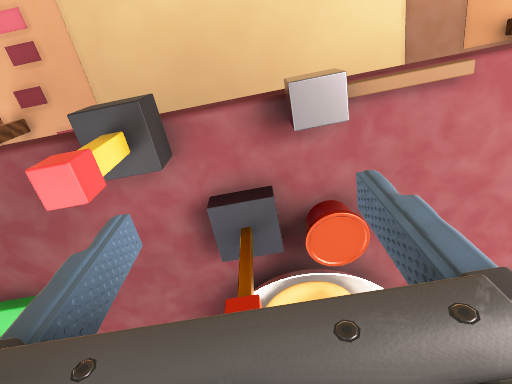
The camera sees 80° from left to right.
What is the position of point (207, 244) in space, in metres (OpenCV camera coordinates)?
(-0.082, 0.089, 0.519)

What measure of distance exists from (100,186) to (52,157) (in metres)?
0.048

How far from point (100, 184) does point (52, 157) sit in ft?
0.153

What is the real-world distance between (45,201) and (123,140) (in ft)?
0.415

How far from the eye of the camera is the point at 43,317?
93mm

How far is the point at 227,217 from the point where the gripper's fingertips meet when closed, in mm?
302

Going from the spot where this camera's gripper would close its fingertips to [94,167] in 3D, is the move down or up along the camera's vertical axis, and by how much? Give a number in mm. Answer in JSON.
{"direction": "up", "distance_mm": 32}

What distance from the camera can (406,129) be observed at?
0.440 metres

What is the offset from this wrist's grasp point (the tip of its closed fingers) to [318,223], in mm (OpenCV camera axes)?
(95, 35, 282)

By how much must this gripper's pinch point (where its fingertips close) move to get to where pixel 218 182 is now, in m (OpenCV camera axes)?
(-0.052, -0.024, 0.318)

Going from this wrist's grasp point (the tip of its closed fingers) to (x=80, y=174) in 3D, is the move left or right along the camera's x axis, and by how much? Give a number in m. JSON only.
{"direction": "left", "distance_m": 0.146}

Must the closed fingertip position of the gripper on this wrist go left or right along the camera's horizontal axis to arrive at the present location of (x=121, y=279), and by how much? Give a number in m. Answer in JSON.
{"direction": "left", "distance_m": 0.053}

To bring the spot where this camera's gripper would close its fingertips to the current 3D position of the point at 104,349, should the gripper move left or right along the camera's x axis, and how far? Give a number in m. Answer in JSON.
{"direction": "left", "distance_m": 0.025}

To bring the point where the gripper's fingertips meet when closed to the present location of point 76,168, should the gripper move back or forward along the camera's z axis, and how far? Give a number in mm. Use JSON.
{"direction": "forward", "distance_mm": 109}

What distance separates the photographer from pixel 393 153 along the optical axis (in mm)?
455

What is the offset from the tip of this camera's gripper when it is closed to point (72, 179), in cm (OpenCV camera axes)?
(-14.9, -2.0, 10.7)

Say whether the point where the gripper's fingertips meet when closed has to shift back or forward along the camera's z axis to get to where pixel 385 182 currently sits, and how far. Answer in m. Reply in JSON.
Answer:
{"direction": "back", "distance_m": 0.023}

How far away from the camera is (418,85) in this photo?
1.359ft

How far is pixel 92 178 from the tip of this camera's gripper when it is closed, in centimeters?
19.6

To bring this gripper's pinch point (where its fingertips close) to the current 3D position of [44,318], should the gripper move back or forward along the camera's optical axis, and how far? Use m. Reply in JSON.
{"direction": "back", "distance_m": 0.059}
